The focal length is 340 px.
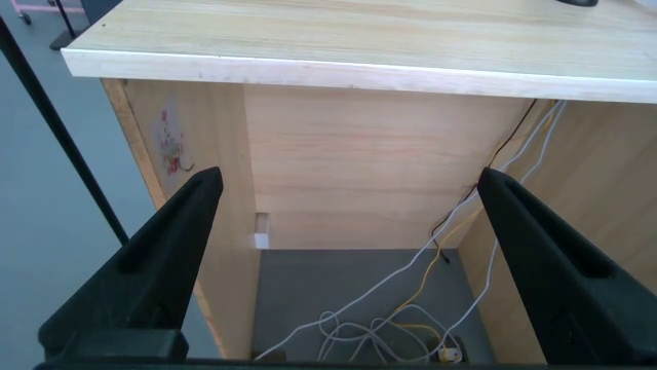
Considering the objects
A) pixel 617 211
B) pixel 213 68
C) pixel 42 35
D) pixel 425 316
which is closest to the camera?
pixel 213 68

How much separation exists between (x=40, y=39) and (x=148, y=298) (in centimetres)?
281.4

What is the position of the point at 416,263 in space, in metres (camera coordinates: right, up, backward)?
(0.300, -0.258, -1.212)

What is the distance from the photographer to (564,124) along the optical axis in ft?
2.644

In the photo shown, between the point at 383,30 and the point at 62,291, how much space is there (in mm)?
1385

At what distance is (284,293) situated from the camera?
3.621 ft

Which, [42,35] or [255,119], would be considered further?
[42,35]

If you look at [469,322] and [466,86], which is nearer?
[466,86]

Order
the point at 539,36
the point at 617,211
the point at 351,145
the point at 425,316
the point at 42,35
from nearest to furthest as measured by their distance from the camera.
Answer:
the point at 539,36
the point at 617,211
the point at 351,145
the point at 425,316
the point at 42,35

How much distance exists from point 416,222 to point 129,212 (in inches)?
45.03

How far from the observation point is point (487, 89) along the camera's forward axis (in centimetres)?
21.9

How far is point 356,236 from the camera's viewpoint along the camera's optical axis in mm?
1184

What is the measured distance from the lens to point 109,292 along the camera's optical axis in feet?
0.247

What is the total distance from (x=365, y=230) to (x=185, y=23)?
984 millimetres

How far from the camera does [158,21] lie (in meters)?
0.238

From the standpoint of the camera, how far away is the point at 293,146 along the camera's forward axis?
2.901 feet

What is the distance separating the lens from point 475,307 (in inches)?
44.68

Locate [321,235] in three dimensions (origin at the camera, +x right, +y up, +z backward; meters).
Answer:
(-0.029, -0.155, -1.165)

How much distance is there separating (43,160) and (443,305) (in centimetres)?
172.4

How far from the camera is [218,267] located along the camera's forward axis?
1.801 feet

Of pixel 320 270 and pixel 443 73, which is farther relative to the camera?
pixel 320 270

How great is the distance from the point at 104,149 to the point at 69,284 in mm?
660

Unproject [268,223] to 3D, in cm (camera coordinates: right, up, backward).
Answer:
(-19.0, -10.3, -105.8)
